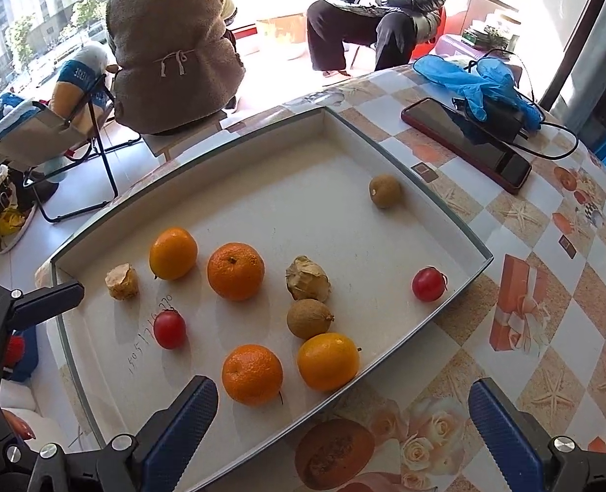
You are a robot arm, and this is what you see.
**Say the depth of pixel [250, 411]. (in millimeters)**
166 mm.

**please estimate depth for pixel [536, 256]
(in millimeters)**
223 mm.

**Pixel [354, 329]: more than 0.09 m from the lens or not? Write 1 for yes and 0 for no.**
1

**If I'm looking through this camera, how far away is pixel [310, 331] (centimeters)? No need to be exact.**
18 cm.

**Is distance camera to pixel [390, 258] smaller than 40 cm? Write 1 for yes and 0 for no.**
1

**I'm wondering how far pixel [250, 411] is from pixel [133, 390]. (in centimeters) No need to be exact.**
9 cm.

